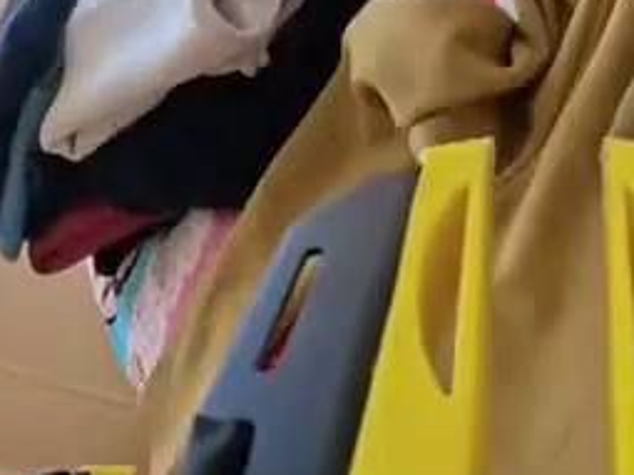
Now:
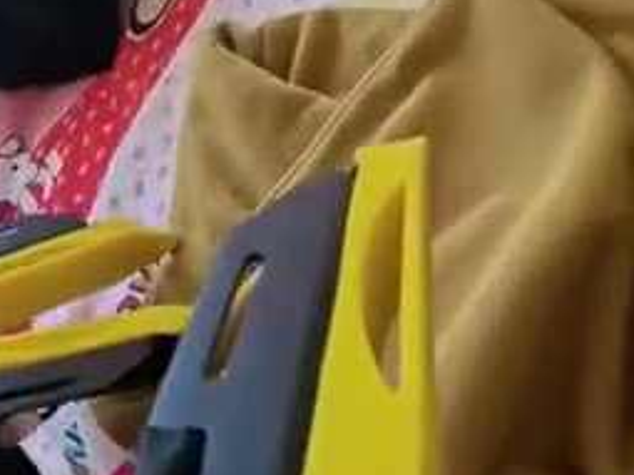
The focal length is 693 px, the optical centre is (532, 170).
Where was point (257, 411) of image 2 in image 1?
on the gripper
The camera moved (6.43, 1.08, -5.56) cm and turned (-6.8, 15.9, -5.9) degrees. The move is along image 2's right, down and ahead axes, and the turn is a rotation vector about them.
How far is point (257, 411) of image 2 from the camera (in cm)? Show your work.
Match in image 1: it moves with the camera, so can't triangulate
Estimated depth ≈ 7.0 cm
